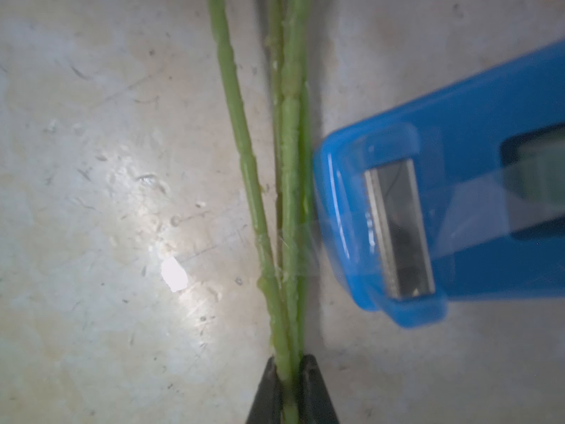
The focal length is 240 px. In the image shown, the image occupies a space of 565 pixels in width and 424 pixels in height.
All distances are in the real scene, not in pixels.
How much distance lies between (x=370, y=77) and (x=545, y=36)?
56mm

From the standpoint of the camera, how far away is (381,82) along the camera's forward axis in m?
0.077

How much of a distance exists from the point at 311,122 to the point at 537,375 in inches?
4.93

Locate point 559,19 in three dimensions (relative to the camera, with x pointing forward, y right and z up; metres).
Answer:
(0.072, 0.087, 0.056)

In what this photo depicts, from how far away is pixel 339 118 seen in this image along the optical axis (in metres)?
0.079

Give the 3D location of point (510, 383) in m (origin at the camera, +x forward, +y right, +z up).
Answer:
(0.087, 0.090, -0.063)

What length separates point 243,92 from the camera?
8.0 centimetres

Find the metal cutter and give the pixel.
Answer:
(398, 231)

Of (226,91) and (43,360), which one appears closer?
(226,91)

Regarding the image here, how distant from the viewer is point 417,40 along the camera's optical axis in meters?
0.075

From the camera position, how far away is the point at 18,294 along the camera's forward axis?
3.79 inches

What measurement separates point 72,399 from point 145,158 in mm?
99

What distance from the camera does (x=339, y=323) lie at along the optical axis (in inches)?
3.49

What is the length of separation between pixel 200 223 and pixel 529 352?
0.437ft

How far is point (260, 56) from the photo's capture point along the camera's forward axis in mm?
78

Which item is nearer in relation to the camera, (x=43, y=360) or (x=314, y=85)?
(x=314, y=85)

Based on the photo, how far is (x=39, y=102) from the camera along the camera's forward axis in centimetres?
8.6
